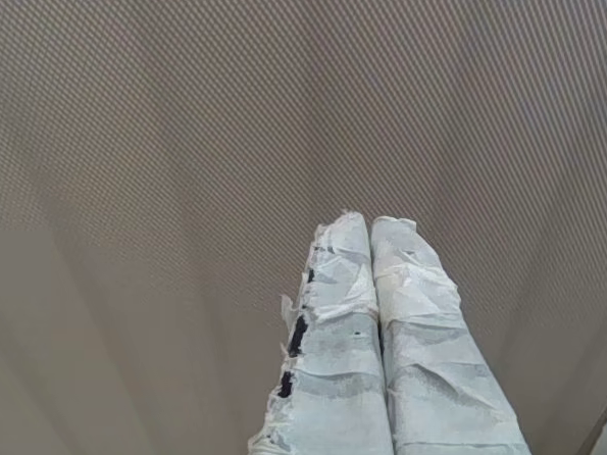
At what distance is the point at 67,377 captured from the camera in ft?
1.012

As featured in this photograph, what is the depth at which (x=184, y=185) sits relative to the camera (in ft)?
0.747

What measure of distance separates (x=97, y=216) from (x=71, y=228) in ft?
0.038

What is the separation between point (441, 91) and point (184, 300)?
13.3 centimetres

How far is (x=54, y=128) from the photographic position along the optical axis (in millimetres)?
208

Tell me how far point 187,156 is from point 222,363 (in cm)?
12.5

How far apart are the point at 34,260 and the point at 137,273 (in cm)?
3.8

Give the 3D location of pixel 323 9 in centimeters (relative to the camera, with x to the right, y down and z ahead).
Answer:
(0.6, -5.9, 18.7)

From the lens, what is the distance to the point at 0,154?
0.214 metres

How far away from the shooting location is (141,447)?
36.6cm

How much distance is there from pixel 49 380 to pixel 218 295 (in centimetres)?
10.2

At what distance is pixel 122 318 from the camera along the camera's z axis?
27.9cm

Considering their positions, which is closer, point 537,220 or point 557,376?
point 537,220

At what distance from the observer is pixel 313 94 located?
206 millimetres

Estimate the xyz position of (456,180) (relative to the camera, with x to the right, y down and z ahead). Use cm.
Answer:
(5.4, -1.6, 23.5)

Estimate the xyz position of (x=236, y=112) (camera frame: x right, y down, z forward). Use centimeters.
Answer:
(-2.1, -3.5, 20.9)

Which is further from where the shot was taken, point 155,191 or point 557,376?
point 557,376

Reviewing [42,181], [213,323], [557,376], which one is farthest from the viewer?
[557,376]

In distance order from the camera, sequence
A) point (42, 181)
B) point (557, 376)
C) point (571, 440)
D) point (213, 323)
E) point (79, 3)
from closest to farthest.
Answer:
point (79, 3)
point (42, 181)
point (213, 323)
point (557, 376)
point (571, 440)

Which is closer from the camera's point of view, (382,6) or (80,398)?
(382,6)

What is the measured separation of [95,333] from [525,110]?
0.635ft

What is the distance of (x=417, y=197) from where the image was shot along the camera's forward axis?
0.240 metres

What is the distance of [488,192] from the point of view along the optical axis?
240 mm
